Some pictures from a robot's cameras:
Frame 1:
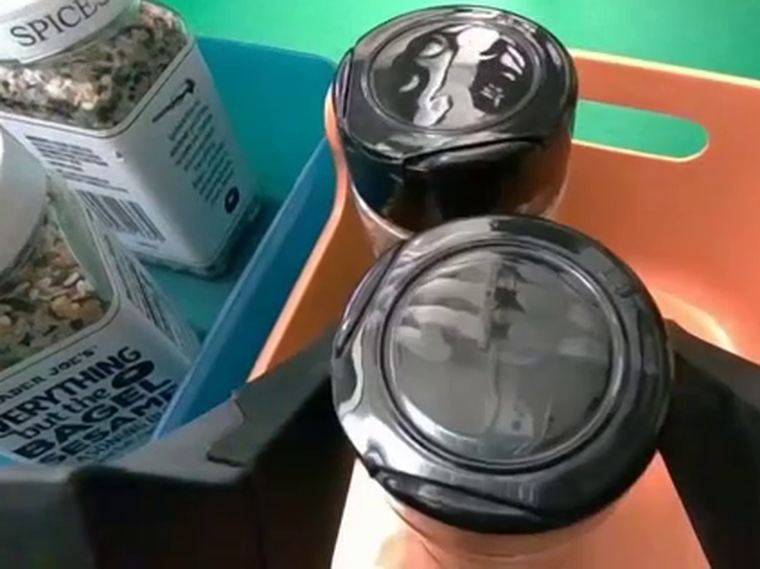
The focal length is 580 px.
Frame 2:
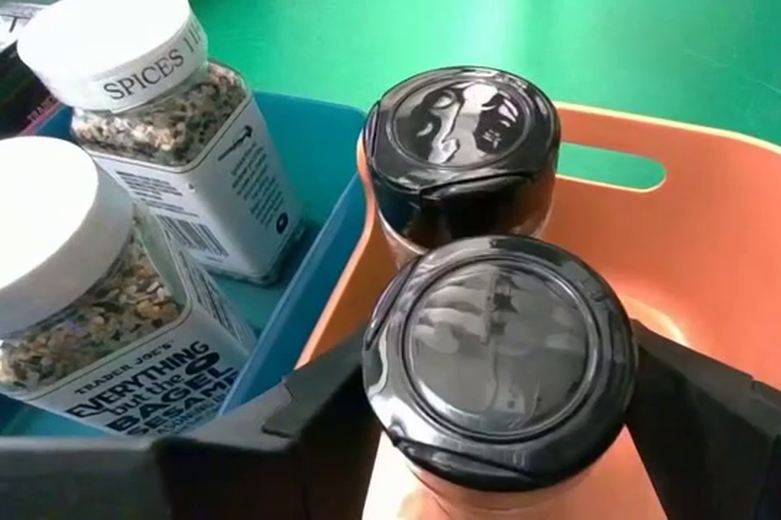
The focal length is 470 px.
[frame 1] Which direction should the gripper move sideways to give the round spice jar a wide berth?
right
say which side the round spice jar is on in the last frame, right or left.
left
